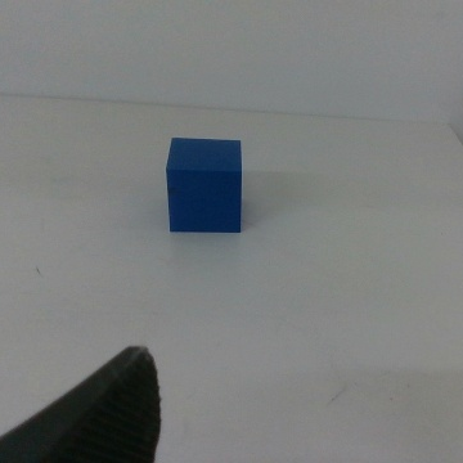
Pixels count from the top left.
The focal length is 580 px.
So how far away from us is the blue cube in this picture, in mm? Roughly is fine. Answer in JSON.
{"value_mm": 409}
gripper aperture needed for the blue cube, in mm? Roughly is fine. Answer in JSON.
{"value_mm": 51}
